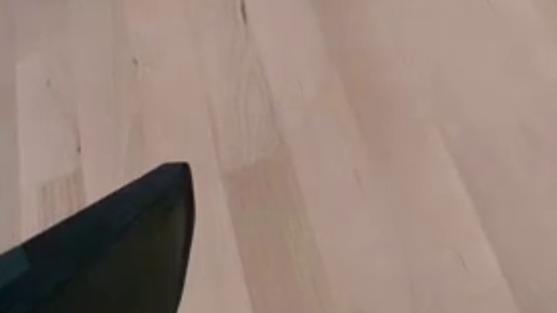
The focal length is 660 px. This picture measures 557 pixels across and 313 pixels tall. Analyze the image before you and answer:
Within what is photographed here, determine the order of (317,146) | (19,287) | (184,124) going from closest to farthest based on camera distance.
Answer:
1. (19,287)
2. (317,146)
3. (184,124)

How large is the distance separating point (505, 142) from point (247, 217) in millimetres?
166

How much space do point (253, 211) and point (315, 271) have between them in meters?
0.057

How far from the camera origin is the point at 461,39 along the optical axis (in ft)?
1.408

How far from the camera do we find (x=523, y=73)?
0.407 metres

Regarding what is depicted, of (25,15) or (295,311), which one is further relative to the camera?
(25,15)

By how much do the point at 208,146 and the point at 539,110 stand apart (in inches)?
8.46

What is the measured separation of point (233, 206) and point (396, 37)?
0.519 ft

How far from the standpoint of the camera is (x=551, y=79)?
40.1 centimetres

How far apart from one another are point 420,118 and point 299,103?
82 millimetres

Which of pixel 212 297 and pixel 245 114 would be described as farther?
pixel 245 114

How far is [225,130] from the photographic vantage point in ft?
1.475

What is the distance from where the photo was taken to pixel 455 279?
0.369m

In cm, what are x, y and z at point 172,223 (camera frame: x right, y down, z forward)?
(-1.4, 0.9, 9.4)

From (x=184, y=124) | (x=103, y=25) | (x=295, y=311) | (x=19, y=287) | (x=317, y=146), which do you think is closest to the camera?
(x=19, y=287)

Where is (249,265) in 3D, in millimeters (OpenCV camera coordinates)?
(-17, 64, 406)

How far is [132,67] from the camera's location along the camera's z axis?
0.495 metres

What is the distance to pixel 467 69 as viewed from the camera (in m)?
0.419

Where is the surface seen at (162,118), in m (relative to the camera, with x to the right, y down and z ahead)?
(-0.080, -0.028, 0.467)

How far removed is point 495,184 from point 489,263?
47 millimetres

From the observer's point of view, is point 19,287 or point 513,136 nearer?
point 19,287

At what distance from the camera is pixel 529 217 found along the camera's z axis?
37.1 cm

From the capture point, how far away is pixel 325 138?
0.427m
